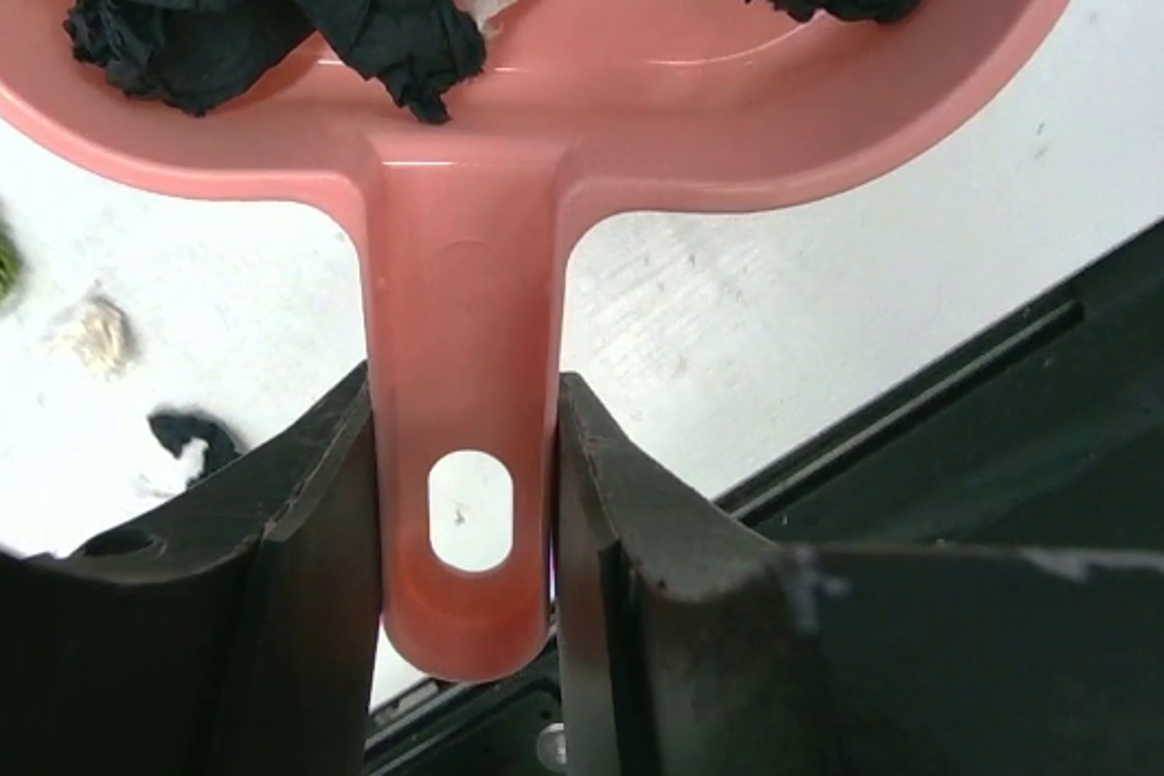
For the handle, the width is 25 mm.
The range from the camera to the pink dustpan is 126 mm.
